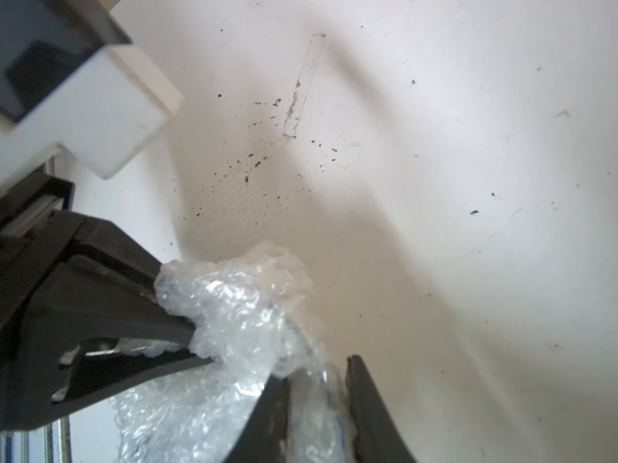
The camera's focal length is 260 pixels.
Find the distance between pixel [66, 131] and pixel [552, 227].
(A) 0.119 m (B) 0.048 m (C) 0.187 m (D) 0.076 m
(C)
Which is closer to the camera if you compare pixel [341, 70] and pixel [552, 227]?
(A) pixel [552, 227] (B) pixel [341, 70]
(A)
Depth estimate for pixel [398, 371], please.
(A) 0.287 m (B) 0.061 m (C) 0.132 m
(C)
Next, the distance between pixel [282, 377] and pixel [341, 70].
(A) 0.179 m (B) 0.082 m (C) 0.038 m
(A)
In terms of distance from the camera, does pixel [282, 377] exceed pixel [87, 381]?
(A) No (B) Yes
(A)
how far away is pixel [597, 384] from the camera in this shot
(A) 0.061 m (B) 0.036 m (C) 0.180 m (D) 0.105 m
(D)
